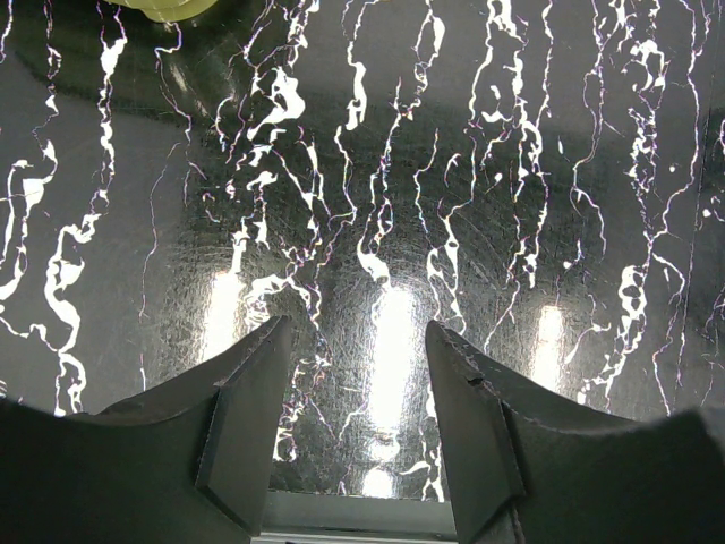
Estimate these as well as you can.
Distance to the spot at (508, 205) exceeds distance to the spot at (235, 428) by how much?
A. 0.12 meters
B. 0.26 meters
B.
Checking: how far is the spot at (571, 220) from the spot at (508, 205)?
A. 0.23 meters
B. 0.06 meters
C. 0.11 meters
B.
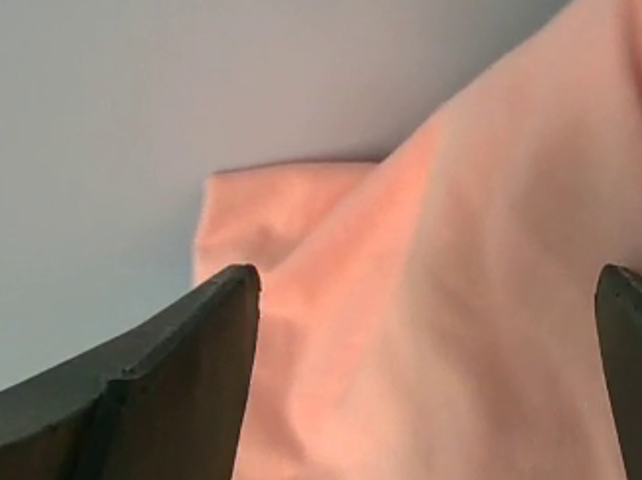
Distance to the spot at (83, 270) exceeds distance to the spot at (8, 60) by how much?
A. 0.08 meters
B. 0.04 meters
A.
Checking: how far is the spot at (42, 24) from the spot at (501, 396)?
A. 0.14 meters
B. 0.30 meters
A.
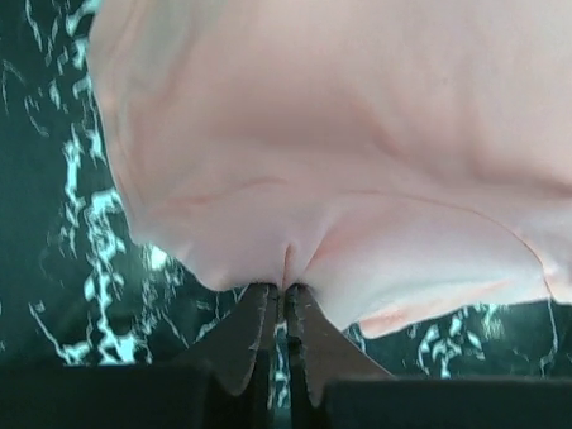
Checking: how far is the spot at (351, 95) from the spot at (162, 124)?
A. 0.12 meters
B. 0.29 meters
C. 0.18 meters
A.
